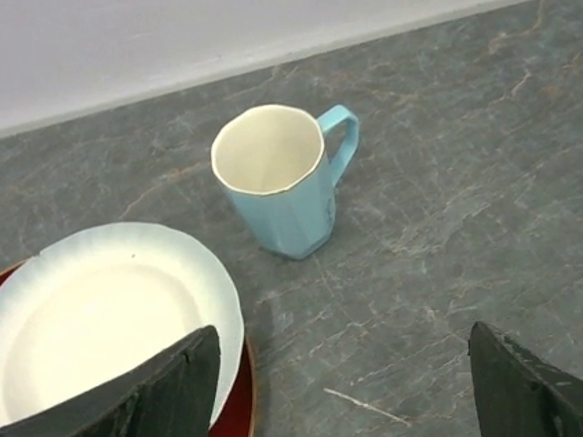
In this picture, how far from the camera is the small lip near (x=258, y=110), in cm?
40 cm
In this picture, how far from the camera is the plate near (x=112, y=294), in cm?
42 cm
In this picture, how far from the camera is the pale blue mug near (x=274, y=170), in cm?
43 cm
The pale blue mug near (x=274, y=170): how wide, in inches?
4 in
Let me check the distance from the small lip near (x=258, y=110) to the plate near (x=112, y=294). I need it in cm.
18 cm
